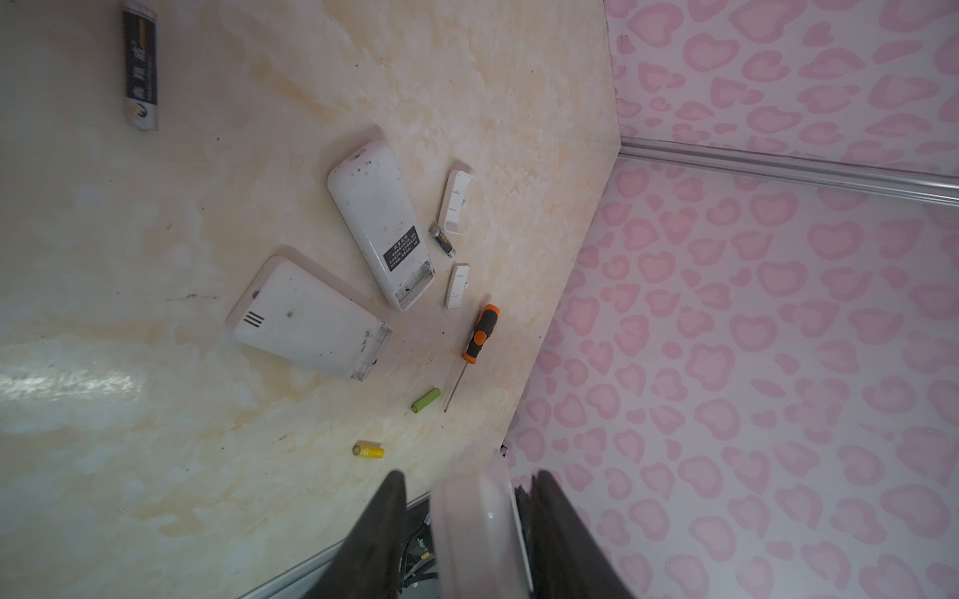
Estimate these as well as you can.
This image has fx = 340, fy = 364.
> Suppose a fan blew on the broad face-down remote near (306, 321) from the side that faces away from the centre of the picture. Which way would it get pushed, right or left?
Right.
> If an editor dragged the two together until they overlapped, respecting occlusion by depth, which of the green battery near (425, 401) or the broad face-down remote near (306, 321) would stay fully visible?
The broad face-down remote.
